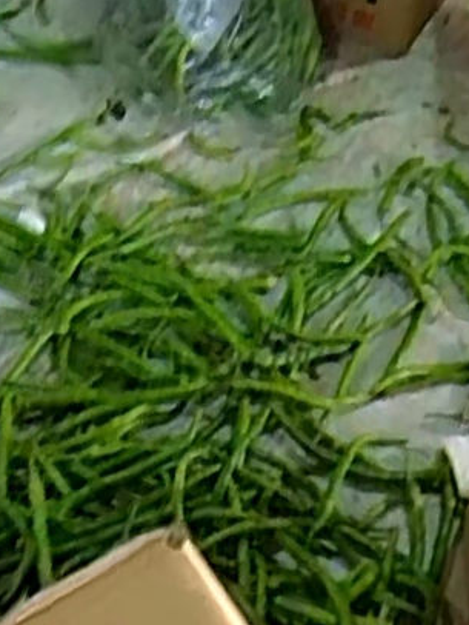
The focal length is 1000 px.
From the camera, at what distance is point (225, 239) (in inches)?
61.31

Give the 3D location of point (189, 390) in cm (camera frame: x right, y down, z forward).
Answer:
(-5.9, 10.3, 133.7)

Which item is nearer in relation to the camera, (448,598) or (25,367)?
(448,598)

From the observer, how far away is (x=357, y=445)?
4.379 feet

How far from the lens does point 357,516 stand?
1.261 meters

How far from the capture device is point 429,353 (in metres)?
1.449

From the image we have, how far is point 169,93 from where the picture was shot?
164.4cm

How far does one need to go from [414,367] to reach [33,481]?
552mm

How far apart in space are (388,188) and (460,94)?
393mm

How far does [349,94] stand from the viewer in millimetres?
1852

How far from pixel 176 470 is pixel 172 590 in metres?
0.629

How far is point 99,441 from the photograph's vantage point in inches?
50.01

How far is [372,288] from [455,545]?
16.04 inches

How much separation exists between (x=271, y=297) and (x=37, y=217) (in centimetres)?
38.7

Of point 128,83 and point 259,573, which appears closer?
point 259,573

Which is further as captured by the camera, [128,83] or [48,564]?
[128,83]

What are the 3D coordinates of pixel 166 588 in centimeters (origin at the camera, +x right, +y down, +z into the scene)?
(-4.0, 16.4, 60.8)

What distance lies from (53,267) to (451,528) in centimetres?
66.9

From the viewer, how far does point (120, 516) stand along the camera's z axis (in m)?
1.172

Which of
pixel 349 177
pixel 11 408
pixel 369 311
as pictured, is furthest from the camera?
pixel 349 177

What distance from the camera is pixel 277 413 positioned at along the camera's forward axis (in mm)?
1316

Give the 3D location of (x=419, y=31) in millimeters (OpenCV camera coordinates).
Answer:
(388, -590, 2070)

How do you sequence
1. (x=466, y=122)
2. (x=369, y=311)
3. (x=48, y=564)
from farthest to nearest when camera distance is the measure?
(x=466, y=122), (x=369, y=311), (x=48, y=564)
